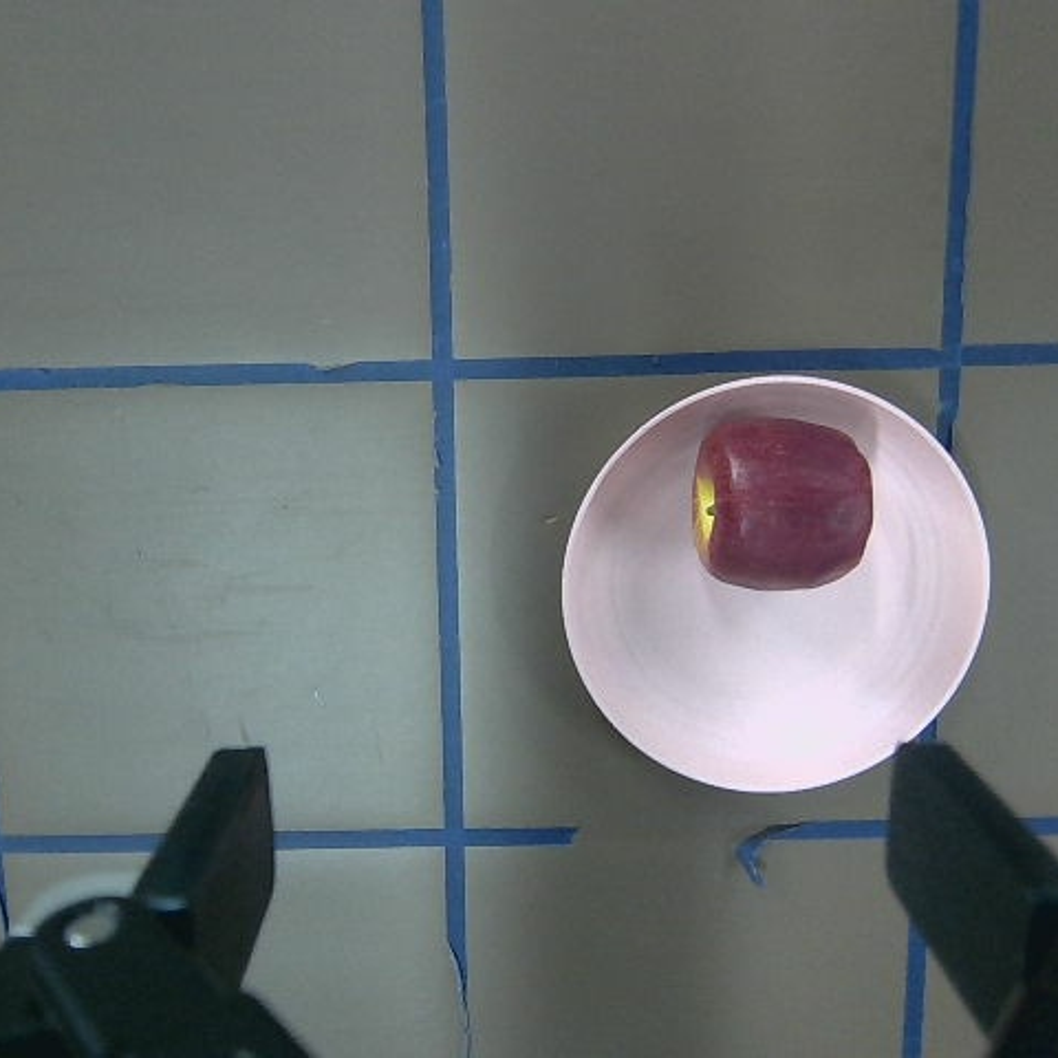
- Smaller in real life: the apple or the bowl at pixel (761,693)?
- The apple
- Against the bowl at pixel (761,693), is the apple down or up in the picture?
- Up
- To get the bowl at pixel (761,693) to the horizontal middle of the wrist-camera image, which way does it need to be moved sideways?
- Left
